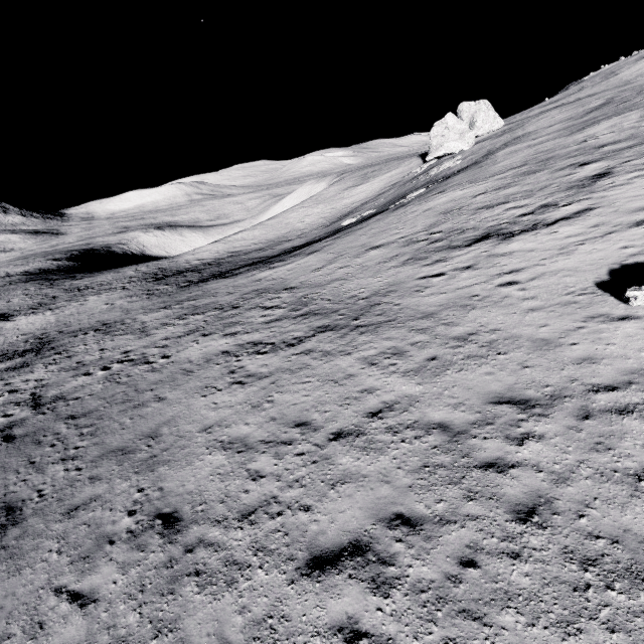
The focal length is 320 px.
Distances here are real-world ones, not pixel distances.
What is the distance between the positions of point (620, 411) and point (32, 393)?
990 inches

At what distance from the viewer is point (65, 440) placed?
12812 mm

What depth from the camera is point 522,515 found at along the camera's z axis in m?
5.89

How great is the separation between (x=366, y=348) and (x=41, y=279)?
8018cm

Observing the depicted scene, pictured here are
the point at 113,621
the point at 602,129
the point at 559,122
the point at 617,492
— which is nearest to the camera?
the point at 617,492

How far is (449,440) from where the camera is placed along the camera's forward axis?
7.73 meters

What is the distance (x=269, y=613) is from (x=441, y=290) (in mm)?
12272

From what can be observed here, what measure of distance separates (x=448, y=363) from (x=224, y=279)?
28.0 meters

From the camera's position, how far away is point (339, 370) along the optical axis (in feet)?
38.1

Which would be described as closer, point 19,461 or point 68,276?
point 19,461

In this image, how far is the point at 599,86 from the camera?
226 ft

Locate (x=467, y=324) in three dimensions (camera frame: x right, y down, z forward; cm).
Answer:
(516, 9, 1142)

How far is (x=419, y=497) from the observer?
6.75 meters

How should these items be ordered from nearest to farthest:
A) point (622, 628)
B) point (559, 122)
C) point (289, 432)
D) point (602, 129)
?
point (622, 628) < point (289, 432) < point (602, 129) < point (559, 122)

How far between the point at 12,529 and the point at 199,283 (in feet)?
95.4

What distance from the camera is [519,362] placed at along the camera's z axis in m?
9.09

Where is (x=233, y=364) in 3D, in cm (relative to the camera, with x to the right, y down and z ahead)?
(-397, 193, 1452)

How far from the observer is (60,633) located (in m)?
6.44

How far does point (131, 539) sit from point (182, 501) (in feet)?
4.31

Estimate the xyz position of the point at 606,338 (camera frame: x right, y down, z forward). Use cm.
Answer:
(772, 45, 875)

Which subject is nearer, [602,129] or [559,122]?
[602,129]

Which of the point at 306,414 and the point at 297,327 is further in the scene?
the point at 297,327

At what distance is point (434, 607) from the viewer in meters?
5.15
